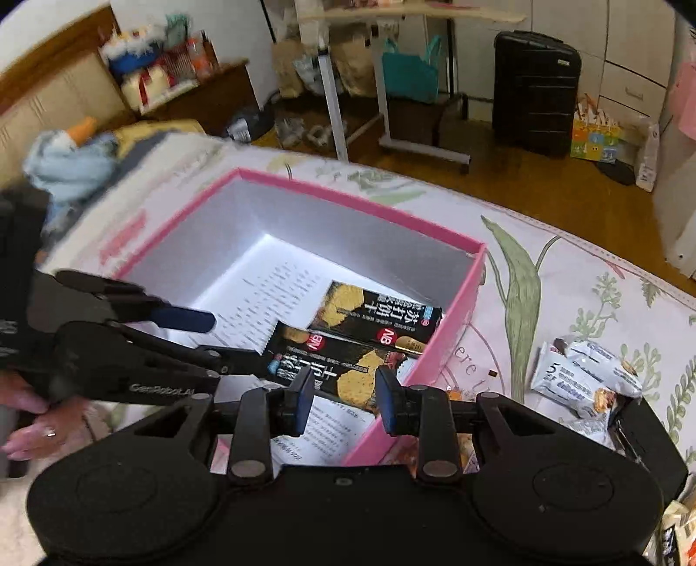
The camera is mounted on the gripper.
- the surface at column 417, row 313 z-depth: 0.285 meters
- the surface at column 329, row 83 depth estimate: 0.763 meters
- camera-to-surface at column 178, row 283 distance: 0.332 meters
